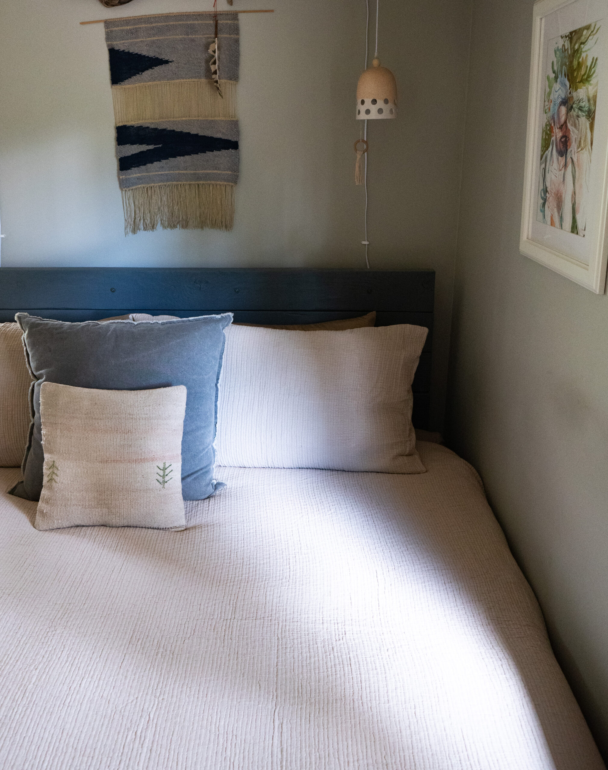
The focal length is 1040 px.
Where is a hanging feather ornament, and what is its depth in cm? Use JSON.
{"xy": [215, 62], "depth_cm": 297.7}
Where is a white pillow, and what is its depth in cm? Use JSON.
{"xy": [320, 399], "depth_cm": 274.1}
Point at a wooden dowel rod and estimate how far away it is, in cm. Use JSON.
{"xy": [179, 14], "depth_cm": 296.7}
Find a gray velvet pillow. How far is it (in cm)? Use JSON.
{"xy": [132, 373], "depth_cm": 256.8}
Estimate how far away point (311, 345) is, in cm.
278.9
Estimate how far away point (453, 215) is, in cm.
308.8
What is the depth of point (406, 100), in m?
3.000
